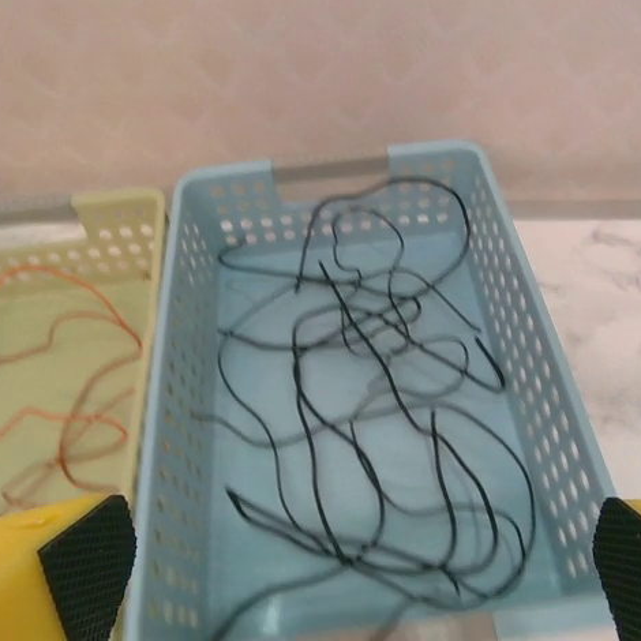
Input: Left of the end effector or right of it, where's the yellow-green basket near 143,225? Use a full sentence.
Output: Compared with the jaws, the yellow-green basket near 143,225 is off to the left.
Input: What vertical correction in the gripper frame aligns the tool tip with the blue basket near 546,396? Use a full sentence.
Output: The gripper's vertical error to the blue basket near 546,396, expressed in its own frame, is 9.1 centimeters down.
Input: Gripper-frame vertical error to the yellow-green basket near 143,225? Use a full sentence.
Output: The gripper's vertical error to the yellow-green basket near 143,225, expressed in its own frame, is 3.3 centimeters down.
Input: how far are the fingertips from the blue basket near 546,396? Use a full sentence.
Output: The blue basket near 546,396 sits 21.8 centimeters from the gripper's fingertips.
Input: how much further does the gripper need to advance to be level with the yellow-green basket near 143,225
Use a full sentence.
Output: Along the tool axis, the yellow-green basket near 143,225 sits beyond the tool tip by 29.5 centimeters.
